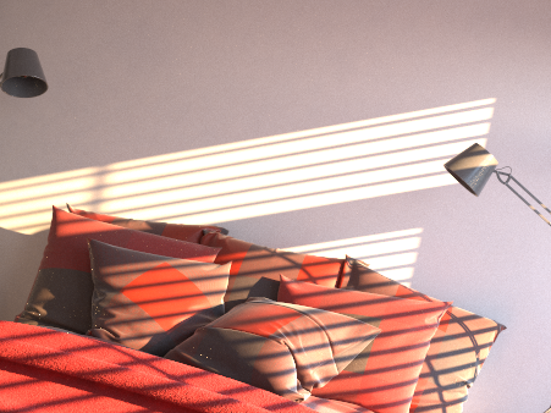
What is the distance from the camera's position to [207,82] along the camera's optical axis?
5.22 meters

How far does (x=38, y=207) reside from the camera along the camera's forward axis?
5.42 m

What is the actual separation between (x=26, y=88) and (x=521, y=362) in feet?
8.19

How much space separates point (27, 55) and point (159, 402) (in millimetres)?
2121

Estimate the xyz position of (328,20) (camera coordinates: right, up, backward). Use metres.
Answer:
(0.25, 0.86, -5.09)

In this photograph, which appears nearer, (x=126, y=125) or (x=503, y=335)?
(x=503, y=335)

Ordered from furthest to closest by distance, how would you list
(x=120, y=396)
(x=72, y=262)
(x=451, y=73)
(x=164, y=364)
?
1. (x=451, y=73)
2. (x=72, y=262)
3. (x=164, y=364)
4. (x=120, y=396)

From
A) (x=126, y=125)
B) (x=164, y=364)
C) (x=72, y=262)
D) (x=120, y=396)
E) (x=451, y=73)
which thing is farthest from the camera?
(x=126, y=125)

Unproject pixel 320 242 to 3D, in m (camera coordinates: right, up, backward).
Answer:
(0.21, -0.17, -5.04)

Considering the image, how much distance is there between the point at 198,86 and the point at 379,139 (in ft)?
2.98

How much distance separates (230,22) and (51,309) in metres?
1.62

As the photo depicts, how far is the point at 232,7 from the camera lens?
5208 mm

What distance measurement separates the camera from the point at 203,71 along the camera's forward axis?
5.23 metres

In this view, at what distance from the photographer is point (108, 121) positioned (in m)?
5.35

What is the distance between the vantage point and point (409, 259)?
4933mm

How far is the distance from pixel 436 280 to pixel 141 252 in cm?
134

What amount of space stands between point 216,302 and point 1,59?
184 cm

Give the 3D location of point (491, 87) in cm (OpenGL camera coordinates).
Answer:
(98, 54, -487)

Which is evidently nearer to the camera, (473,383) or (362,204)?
(473,383)

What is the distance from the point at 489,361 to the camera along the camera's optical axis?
4815 millimetres

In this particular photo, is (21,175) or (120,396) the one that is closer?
(120,396)

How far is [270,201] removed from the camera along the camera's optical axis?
5117mm

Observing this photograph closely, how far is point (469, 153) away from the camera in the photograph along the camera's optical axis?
4.31 meters
